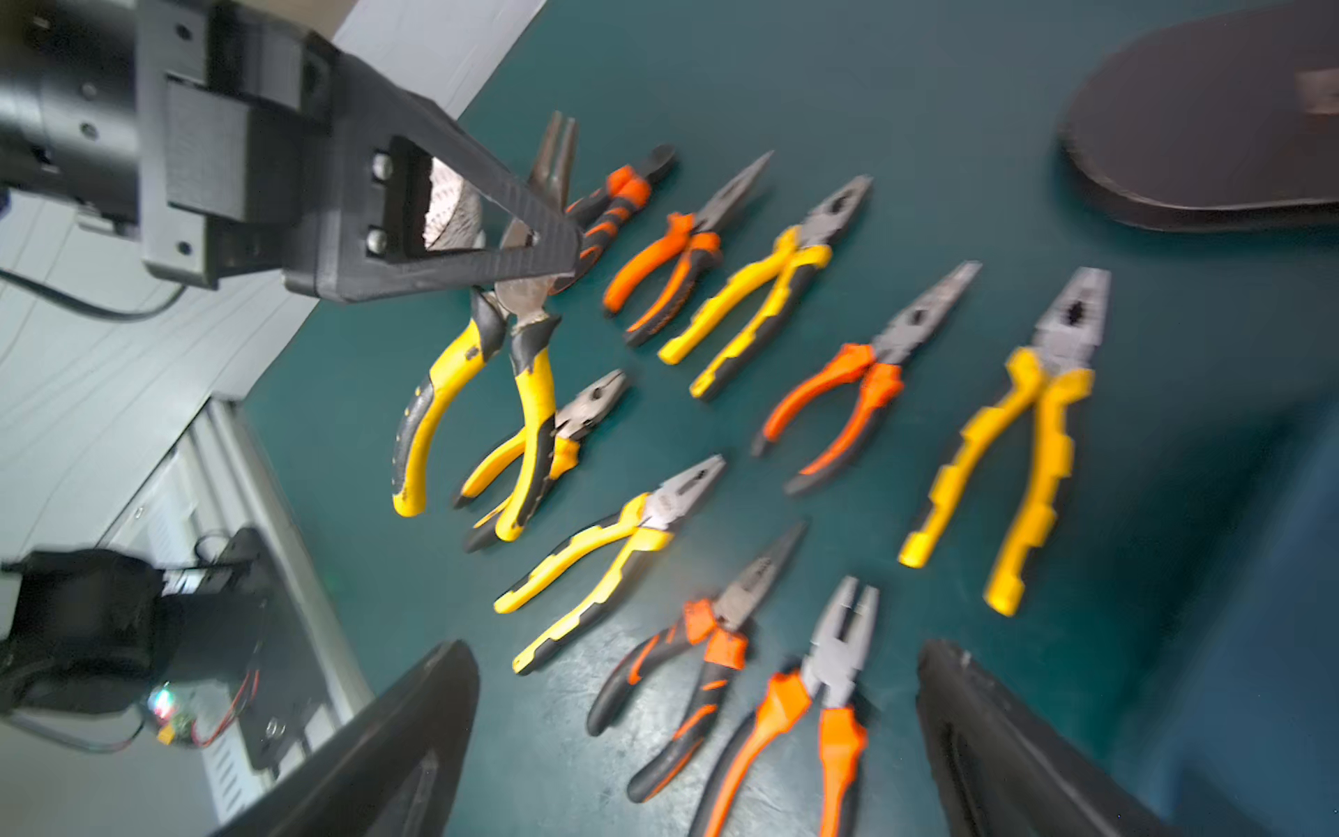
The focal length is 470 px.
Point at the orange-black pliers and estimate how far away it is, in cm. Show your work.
Pixel: (690, 239)
Opposite edges: (667, 219), (718, 264)
Size in pixels = sqrt((718 - 667)^2 + (264 - 219)^2) = 68 px
Real size ≈ 5.5 cm
Distance from the camera = focal length * real size / size in pixels = 470 * 5.5 / 68 = 38.0 cm
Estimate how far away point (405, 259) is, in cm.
15.6
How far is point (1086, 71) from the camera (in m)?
0.307
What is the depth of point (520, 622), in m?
0.318
